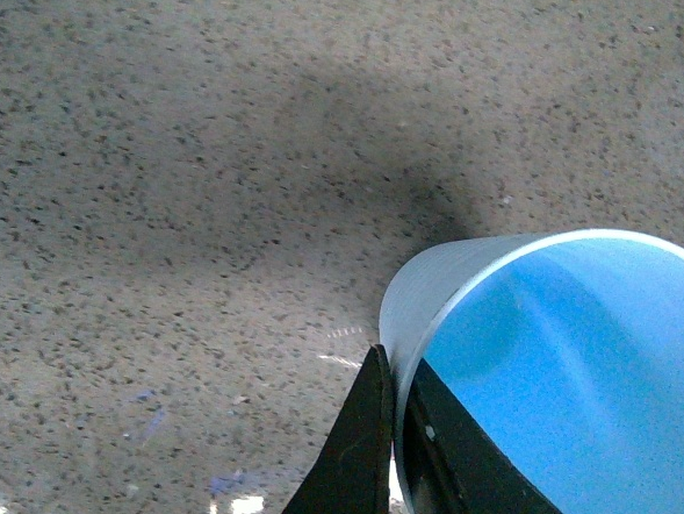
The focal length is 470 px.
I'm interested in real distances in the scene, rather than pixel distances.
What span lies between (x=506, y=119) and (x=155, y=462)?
182 millimetres

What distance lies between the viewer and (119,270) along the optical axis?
15.4cm

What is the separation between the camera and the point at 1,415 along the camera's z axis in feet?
0.481

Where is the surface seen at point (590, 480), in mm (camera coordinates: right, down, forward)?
(63, 56, 114)

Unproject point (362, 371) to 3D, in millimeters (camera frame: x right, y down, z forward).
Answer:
(4, 22, 89)

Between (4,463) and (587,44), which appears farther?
(587,44)

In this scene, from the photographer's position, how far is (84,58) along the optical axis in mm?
152

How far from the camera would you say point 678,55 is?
20.2 cm

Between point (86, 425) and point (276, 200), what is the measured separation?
9.8cm

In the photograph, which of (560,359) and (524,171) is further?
(524,171)

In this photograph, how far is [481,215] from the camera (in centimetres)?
18.2

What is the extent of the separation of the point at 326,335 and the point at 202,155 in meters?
0.077

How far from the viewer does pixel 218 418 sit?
6.35 inches

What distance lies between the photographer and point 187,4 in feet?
0.522

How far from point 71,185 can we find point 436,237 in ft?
0.420

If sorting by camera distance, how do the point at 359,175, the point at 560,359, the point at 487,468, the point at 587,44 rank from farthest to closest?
the point at 587,44 > the point at 359,175 > the point at 560,359 > the point at 487,468

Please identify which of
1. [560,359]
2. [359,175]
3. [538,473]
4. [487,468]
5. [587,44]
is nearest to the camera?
[487,468]

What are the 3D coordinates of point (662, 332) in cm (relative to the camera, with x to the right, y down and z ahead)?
(7.6, 1.8, 10.7)

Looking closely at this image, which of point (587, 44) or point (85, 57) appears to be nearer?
point (85, 57)

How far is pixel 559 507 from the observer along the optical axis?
0.111 meters

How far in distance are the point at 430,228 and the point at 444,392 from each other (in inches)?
4.04

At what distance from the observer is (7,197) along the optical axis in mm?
147
